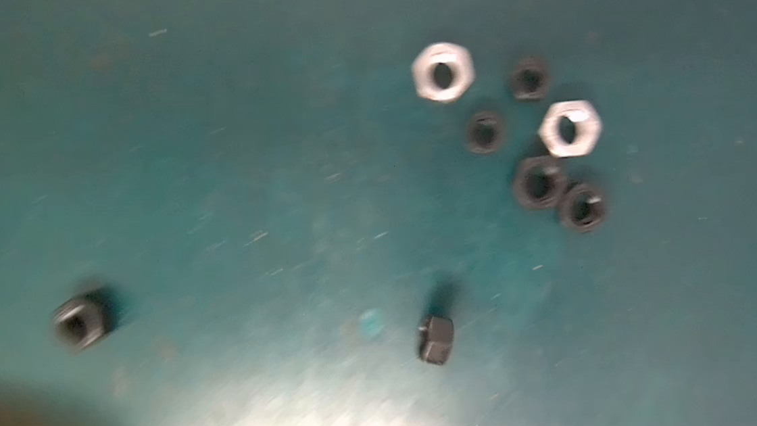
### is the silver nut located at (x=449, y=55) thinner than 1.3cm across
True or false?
False.

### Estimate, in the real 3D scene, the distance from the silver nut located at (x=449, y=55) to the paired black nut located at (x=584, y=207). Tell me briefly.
About 9.7cm.

